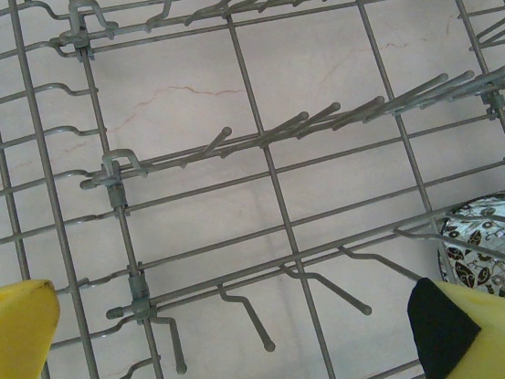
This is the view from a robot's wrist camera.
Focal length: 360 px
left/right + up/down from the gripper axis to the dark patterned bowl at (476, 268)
Aligning the claw with the dark patterned bowl at (476, 268) in the end effector's frame takes 18.5 centimeters right and 11.7 centimeters down.

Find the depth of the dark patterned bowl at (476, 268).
Looking through the camera, the dark patterned bowl at (476, 268) is about 27.2 centimeters away.

